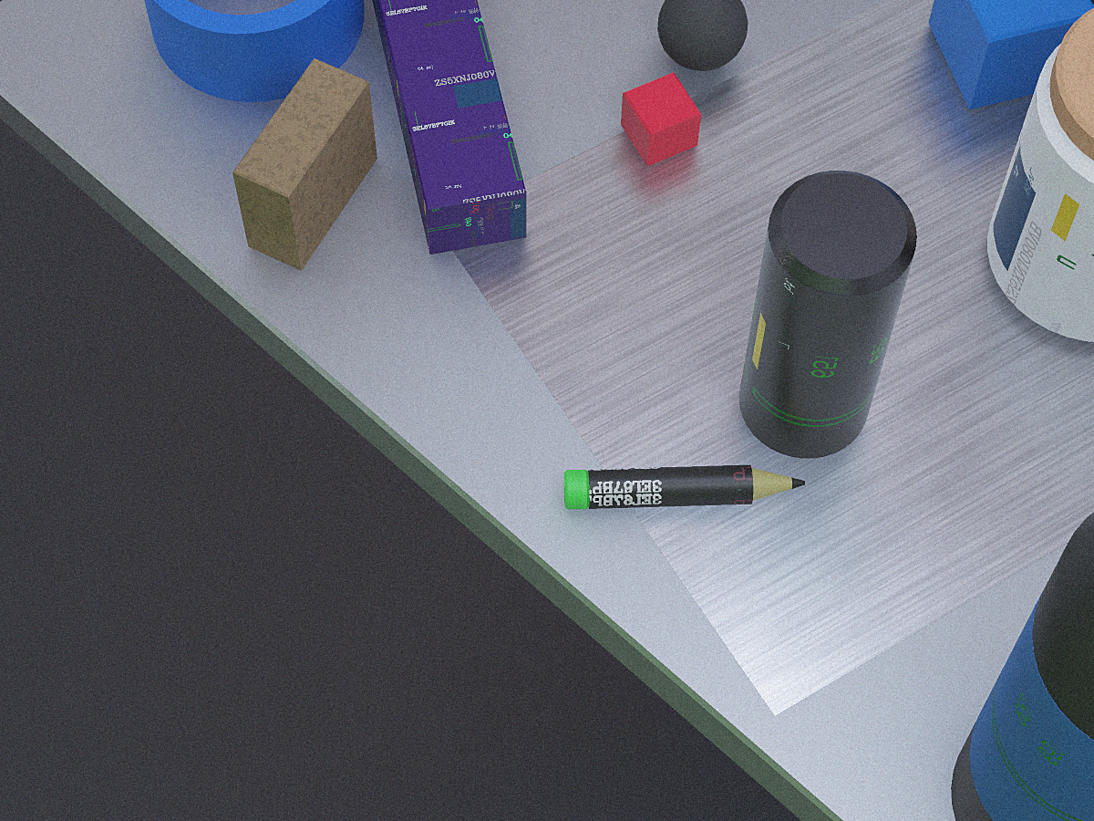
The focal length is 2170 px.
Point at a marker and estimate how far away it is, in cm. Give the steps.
Pixel: (671, 486)
Edges: (565, 489), (804, 482)
Apparent size = √((804 − 565)² + (489 − 482)²) = 239 px
Physical size ≈ 9.6 cm
Depth = focal length × physical size ÷ apparent size = 2170 × 9.6 ÷ 239 = 87.2 cm
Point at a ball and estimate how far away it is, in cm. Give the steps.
Pixel: (702, 32)
Edges: (658, 35), (746, 35)
Apparent size = 746 − 658 = 88 px
Physical size ≈ 3.8 cm
Depth = focal length × physical size ÷ apparent size = 2170 × 3.8 ÷ 88 = 93.7 cm
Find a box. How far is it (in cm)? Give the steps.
Pixel: (306, 163)
Edges: (249, 247), (363, 79)
Apparent size = √((363 − 249)² + (247 − 79)²) = 203 px
Physical size ≈ 8.7 cm
Depth = focal length × physical size ÷ apparent size = 2170 × 8.7 ÷ 203 = 93.0 cm
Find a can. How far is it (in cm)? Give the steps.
Pixel: (824, 311)
Edges: (756, 295), (891, 333)
Apparent size = √((891 − 756)² + (333 − 295)²) = 140 px
Physical size ≈ 5.2 cm
Depth = focal length × physical size ÷ apparent size = 2170 × 5.2 ÷ 140 = 80.6 cm
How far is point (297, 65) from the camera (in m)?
0.945
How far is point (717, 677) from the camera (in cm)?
83.2
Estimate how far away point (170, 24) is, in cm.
93.0
